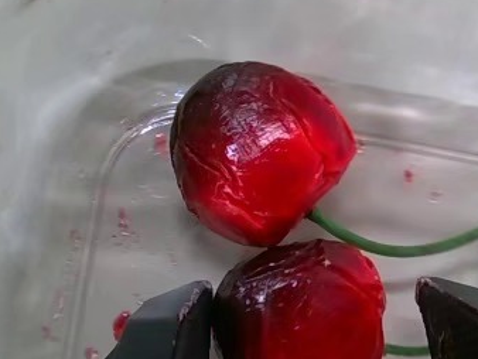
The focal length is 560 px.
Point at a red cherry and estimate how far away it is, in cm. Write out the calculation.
Pixel: (262, 144)
Endpoints: (191, 210), (313, 85)
Size in the image = sqrt((313 - 191)^2 + (210 - 85)^2) = 175 px
Actual size ≈ 3.0 cm
Depth = focal length * actual size / size in the image = 560 * 3.0 / 175 = 9.6 cm
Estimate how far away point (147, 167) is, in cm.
11.4
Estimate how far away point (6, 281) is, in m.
0.109
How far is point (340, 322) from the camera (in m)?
0.092
